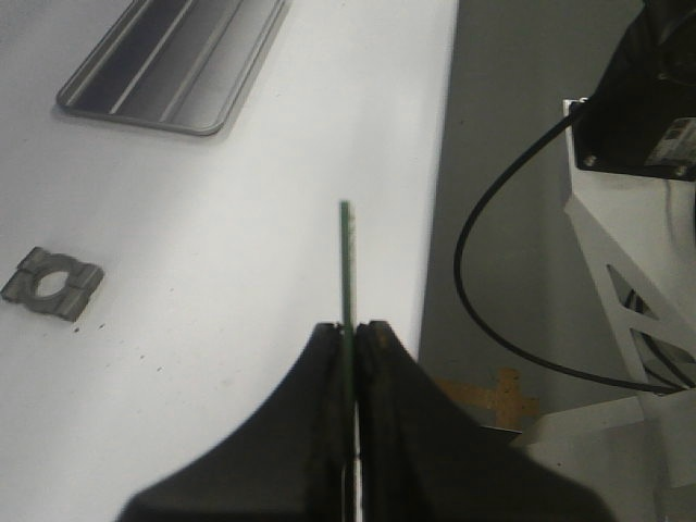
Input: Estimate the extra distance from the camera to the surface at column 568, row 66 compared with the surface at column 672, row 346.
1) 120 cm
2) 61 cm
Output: 1) 120 cm
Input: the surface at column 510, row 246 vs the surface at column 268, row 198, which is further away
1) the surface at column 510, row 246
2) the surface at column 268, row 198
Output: 1) the surface at column 510, row 246
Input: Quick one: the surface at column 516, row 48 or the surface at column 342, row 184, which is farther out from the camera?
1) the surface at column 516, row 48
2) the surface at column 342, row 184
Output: 1) the surface at column 516, row 48
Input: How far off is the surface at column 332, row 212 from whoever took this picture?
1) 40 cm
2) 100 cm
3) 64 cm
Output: 1) 40 cm
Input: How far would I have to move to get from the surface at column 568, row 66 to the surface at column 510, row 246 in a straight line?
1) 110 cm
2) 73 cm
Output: 2) 73 cm
